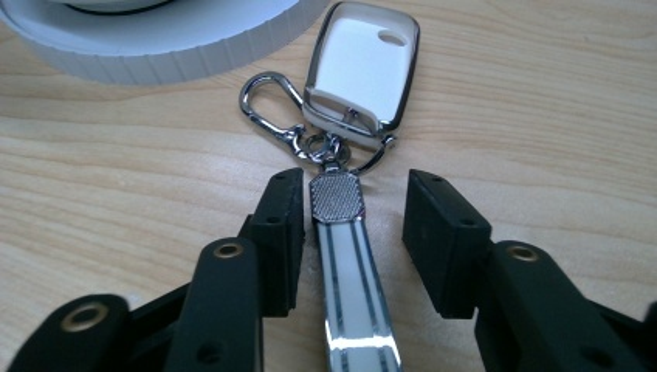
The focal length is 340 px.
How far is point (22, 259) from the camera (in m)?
0.11
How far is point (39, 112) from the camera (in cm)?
13.7
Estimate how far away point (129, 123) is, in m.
0.13
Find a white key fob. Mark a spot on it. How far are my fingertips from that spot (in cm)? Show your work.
Where the fingertips would meet: pixel (354, 211), depth ≈ 11.2 cm
White key fob: pixel (357, 89), depth ≈ 11.6 cm
Forward = object depth - fingertip depth = 11.6 - 11.2 = 0.4 cm
Right of the fingertips ≈ 0.1 cm
Down from the fingertips ≈ -4.2 cm
Distance = √(forward² + right² + down²) = √(0.4² + 0.1² + (-4.2)²) = 4.2 cm
